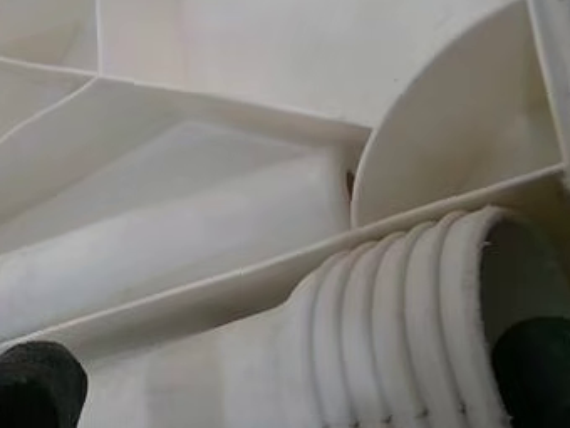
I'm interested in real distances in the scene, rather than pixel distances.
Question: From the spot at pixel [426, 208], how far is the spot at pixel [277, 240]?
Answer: approx. 38 mm

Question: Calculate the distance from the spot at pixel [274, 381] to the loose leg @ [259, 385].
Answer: approx. 5 mm

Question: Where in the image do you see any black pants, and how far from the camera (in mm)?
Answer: I can't tell, because I don't see any black pants.

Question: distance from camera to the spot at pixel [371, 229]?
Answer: approx. 112 mm

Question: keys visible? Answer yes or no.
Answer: no

